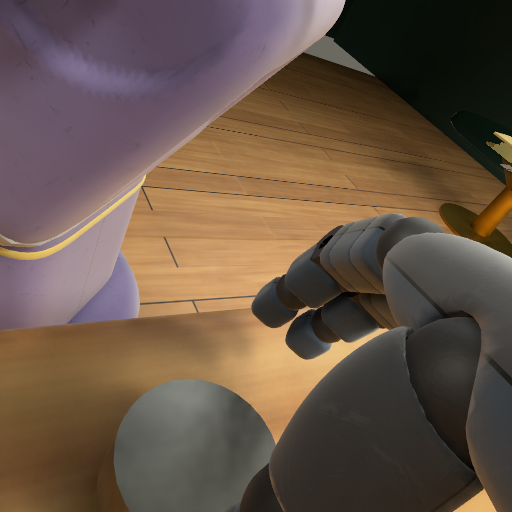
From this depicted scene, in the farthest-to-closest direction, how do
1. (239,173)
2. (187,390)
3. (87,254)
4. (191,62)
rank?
(239,173) > (87,254) > (191,62) > (187,390)

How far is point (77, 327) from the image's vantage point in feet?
0.613

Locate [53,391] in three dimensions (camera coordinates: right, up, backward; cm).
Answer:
(-7.1, -4.8, -16.2)

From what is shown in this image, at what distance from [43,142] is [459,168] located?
3.570 m

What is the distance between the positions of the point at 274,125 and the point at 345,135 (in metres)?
0.611

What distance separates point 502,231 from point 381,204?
1.008 meters

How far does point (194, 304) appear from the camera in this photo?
1274 millimetres

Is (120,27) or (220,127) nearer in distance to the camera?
(120,27)

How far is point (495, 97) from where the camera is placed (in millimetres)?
3750

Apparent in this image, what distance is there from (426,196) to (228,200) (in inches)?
58.28

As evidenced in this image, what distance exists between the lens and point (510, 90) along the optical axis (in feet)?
11.985

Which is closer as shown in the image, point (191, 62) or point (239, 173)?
point (191, 62)

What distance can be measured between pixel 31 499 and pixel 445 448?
0.411 ft

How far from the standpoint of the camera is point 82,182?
43.9 cm

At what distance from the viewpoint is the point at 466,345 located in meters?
0.067

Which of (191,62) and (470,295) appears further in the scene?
(191,62)

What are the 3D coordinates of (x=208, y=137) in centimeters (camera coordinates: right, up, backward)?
(-21.5, 53.7, -207.7)

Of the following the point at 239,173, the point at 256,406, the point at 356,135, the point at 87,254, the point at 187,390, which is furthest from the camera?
the point at 356,135

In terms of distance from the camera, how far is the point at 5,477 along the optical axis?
13.7 centimetres

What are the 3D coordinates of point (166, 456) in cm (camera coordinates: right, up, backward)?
(-2.7, -6.0, -13.7)

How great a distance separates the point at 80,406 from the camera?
0.531 ft

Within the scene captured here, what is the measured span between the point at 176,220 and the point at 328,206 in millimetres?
815

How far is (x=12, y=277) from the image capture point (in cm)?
60.1
